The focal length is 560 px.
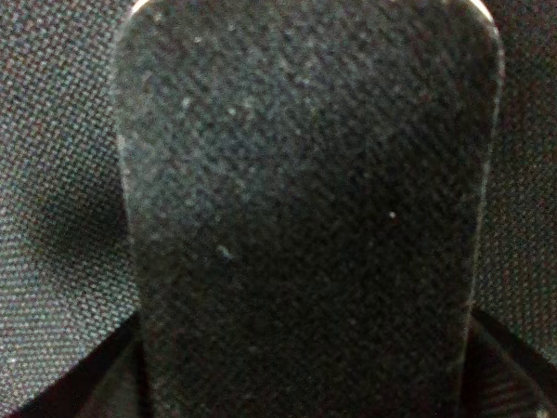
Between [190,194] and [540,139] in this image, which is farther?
[540,139]

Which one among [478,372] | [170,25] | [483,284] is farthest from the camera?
[483,284]

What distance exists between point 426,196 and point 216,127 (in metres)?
0.031

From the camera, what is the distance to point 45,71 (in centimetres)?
11.1

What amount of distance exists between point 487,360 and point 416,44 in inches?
2.06

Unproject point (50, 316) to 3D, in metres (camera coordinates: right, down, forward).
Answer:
(-0.053, 0.025, 0.132)

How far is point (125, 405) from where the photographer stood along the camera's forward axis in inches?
3.54

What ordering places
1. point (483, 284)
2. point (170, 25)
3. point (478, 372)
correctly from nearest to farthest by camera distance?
point (170, 25) → point (478, 372) → point (483, 284)

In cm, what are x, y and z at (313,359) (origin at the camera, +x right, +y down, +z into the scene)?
(0.6, 2.4, 9.0)

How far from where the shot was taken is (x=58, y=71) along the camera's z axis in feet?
0.365

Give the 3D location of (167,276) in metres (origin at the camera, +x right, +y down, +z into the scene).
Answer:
(-0.017, 0.010, 0.086)

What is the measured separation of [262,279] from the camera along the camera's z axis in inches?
3.36

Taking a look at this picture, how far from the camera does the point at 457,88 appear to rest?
2.96 inches

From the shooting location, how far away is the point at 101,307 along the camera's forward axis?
0.131m

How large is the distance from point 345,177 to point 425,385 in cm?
3.7

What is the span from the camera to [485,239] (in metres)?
0.118

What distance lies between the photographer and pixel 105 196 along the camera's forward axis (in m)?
0.120

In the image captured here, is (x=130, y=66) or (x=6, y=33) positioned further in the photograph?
(x=6, y=33)

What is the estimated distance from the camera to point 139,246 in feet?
0.278

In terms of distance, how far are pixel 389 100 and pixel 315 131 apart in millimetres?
11

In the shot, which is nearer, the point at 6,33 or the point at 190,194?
the point at 190,194

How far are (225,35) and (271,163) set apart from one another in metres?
0.018

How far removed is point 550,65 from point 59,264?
10.8cm
